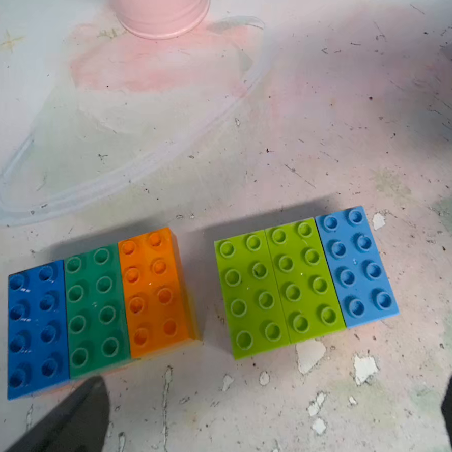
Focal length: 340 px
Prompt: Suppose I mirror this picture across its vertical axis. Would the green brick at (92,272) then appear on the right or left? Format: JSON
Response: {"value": "right"}

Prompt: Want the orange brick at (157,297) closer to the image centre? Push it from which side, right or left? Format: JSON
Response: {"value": "left"}

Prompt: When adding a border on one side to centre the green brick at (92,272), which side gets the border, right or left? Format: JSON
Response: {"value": "left"}

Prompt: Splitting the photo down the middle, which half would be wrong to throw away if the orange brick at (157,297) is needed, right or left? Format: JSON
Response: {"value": "left"}

